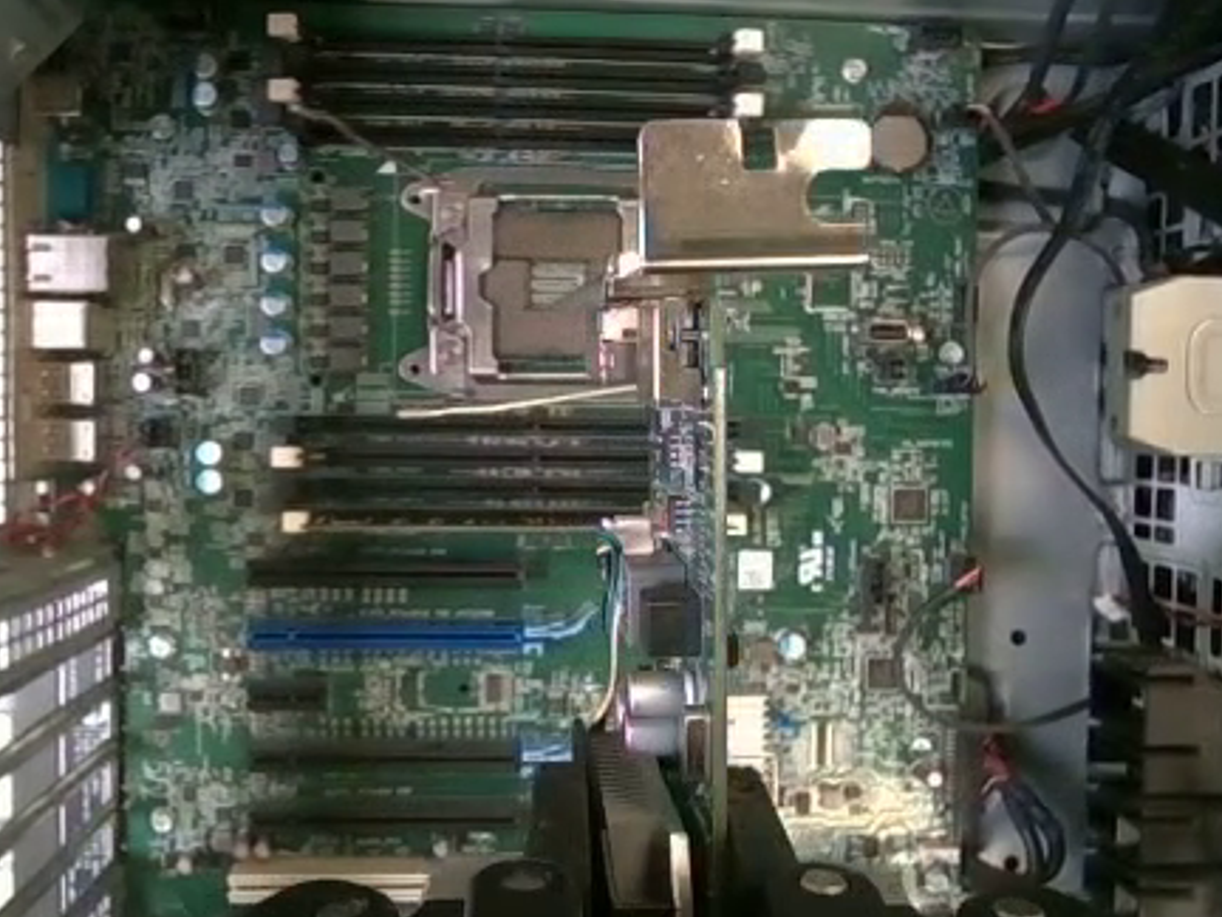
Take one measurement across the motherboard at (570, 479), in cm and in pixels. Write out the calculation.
Real size ≈ 30.2 cm
Edge pixels: (32, 475), (968, 483)
Size in the image = √((968 − 32)² + (483 − 475)²) = 936 px
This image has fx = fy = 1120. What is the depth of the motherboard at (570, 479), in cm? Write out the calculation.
Distance from the camera = focal length × real size / size in the image = 1120 × 30.2 / 936 = 36.1 cm
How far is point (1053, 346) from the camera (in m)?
0.393
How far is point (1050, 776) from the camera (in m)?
0.390
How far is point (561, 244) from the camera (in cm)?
36.5
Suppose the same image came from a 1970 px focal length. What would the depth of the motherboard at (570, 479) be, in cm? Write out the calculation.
Distance from the camera = focal length × real size / size in the image = 1970 × 30.2 / 936 = 63.6 cm
